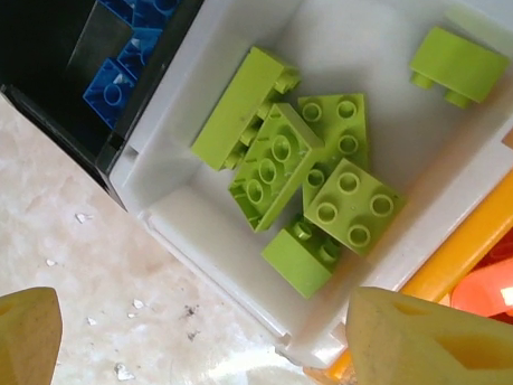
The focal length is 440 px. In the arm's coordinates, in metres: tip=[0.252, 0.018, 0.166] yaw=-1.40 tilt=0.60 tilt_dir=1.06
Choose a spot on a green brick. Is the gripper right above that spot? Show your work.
Green brick: at (282, 155)
Going straight down, the gripper lands at: (322, 202)
Gap right in the image ≈ -0.023 m
Gap up in the image ≈ 0.018 m
Image right, in the arm's axes = (cos(yaw), sin(yaw)) = (cos(-1.40), sin(-1.40)) = (0.170, -0.985)
Image up, in the arm's axes = (-sin(yaw), cos(yaw)) = (0.985, 0.170)
Move = gap right × image right + gap up × image up = -0.023 × (0.170, -0.985) + 0.018 × (0.985, 0.170) = (0.014, 0.026) m
New position = tip + move = (0.252, 0.018) + (0.014, 0.026) = (0.266, 0.044) m
Length of the move = √(0.014² + 0.026²) = 0.030 m
Lined up (within 0.02 m)? 0.030 ≥ 0.02, so no
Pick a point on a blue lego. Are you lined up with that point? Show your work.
Blue lego: at (107, 93)
Going straight down, the gripper lands at: (322, 202)
Gap right in the image ≈ -0.134 m
Gap up in the image ≈ 0.049 m
Image right, in the arm's axes = (cos(yaw), sin(yaw)) = (cos(-1.40), sin(-1.40)) = (0.170, -0.985)
Image up, in the arm's axes = (-sin(yaw), cos(yaw)) = (0.985, 0.170)
Move = gap right × image right + gap up × image up = -0.134 × (0.170, -0.985) + 0.049 × (0.985, 0.170) = (0.025, 0.140) m
New position = tip + move = (0.252, 0.018) + (0.025, 0.140) = (0.277, 0.158) m
Length of the move = √(0.025² + 0.140²) = 0.142 m
Lined up (within 0.02 m)? 0.142 ≥ 0.02, so no
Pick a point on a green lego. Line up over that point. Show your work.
Green lego: at (448, 59)
Going straight down, the gripper lands at: (322, 202)
Gap right in the image ≈ 0.047 m
Gap up in the image ≈ 0.061 m
Image right, in the arm's axes = (cos(yaw), sin(yaw)) = (cos(-1.40), sin(-1.40)) = (0.170, -0.985)
Image up, in the arm's axes = (-sin(yaw), cos(yaw)) = (0.985, 0.170)
Move = gap right × image right + gap up × image up = 0.047 × (0.170, -0.985) + 0.061 × (0.985, 0.170) = (0.068, -0.036) m
New position = tip + move = (0.252, 0.018) + (0.068, -0.036) = (0.320, -0.018) m
Length of the move = √(0.068² + (-0.036)²) = 0.077 m
Lined up already (within 0.02 m)? 0.077 ≥ 0.02, so no
